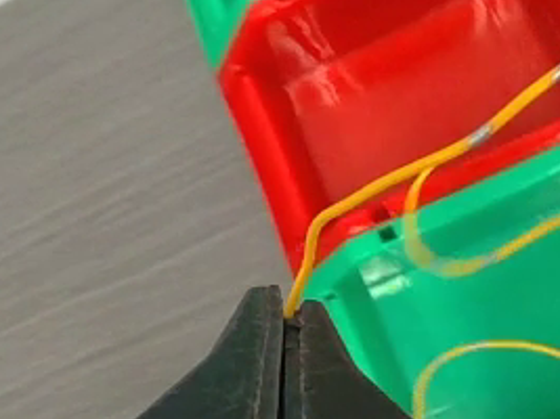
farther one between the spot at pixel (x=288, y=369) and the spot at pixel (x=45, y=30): The spot at pixel (x=45, y=30)
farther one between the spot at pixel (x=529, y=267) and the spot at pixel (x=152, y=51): The spot at pixel (x=152, y=51)
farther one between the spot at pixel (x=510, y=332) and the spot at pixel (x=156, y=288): The spot at pixel (x=156, y=288)
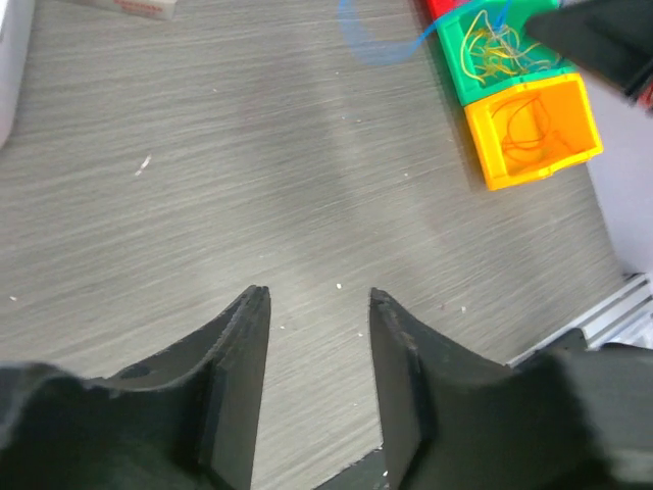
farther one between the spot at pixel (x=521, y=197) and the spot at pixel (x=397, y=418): The spot at pixel (x=521, y=197)
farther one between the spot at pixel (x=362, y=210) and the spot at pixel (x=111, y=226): The spot at pixel (x=362, y=210)
